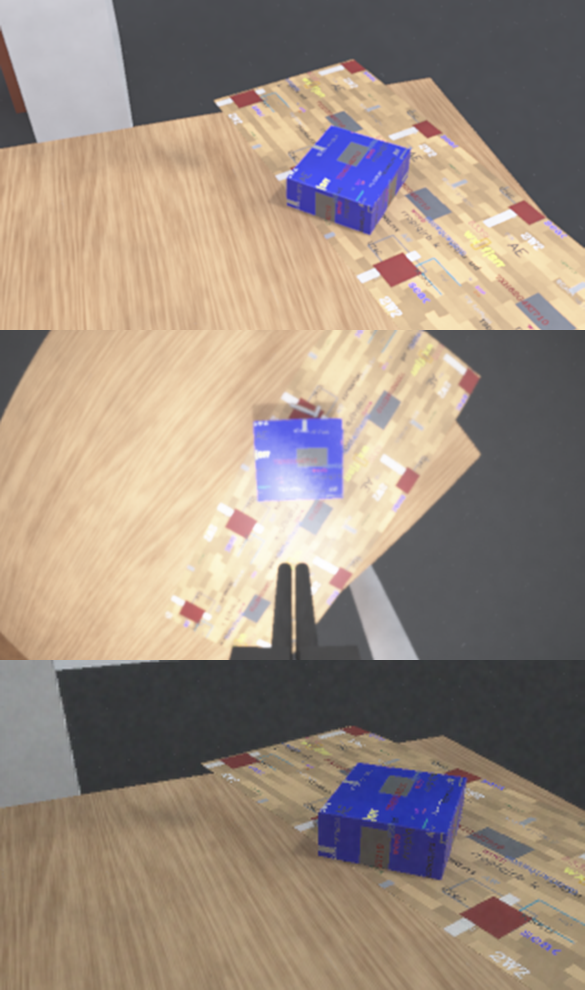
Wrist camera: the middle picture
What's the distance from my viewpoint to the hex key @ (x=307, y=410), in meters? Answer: Estimated at 0.437 m.
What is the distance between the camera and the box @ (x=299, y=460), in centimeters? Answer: Close to 41.6 cm.
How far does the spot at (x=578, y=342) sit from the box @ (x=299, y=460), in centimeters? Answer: Around 170.9 cm.
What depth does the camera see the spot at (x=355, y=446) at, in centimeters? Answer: Estimated at 45.3 cm.
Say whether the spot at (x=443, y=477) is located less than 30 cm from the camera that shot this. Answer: No
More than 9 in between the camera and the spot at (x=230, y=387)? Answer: Yes
